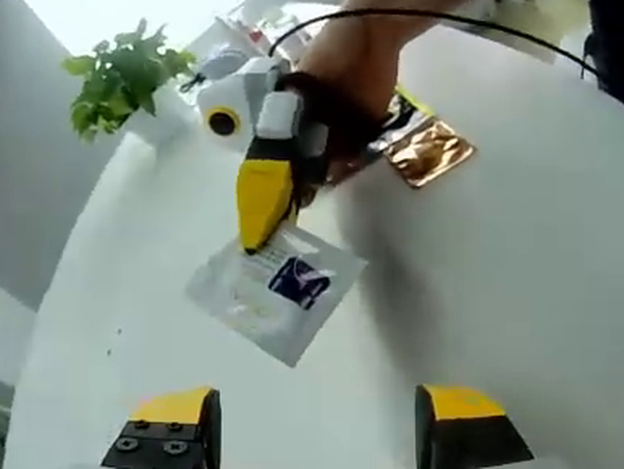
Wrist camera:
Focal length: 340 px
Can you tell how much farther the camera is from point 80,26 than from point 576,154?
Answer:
Close to 1368 millimetres.
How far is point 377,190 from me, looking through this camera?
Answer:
I'd estimate 286 millimetres.
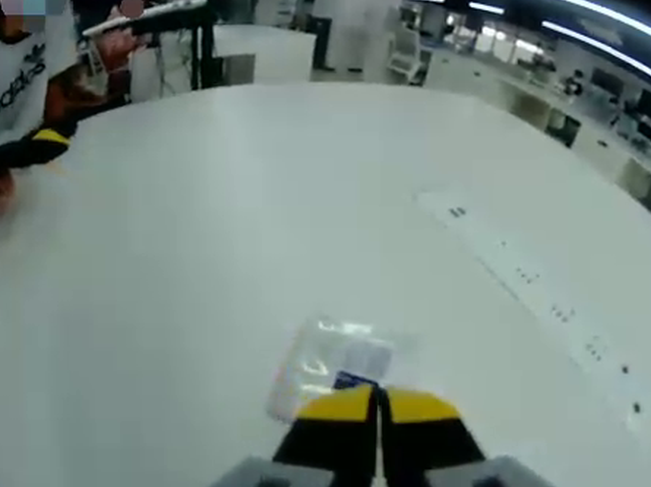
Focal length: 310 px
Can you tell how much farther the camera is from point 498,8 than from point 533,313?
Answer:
Close to 2946 millimetres.
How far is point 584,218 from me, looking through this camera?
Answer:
I'd estimate 297 millimetres.
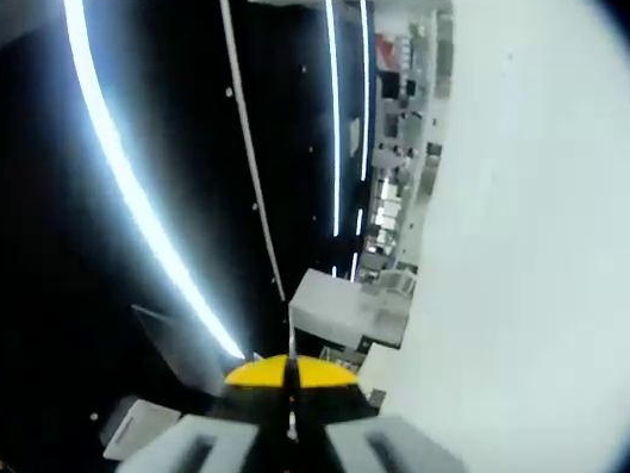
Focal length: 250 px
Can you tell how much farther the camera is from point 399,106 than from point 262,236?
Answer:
Close to 718 millimetres.
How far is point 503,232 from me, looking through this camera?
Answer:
I'd estimate 216 millimetres.
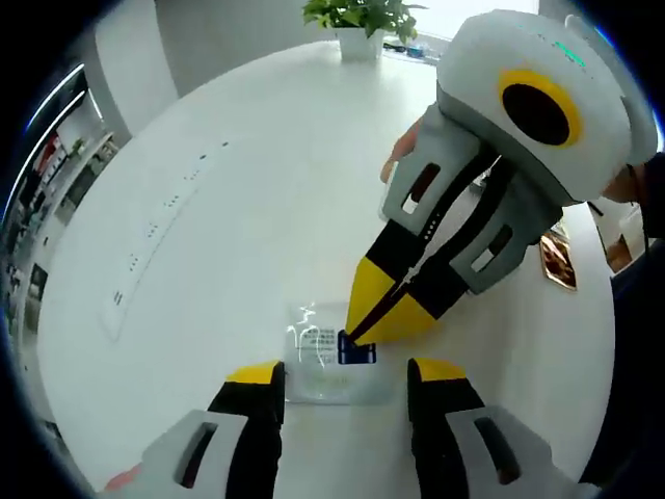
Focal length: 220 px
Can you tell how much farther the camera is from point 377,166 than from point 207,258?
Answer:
Close to 43 millimetres.
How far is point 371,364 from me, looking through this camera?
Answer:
I'd estimate 123 millimetres.
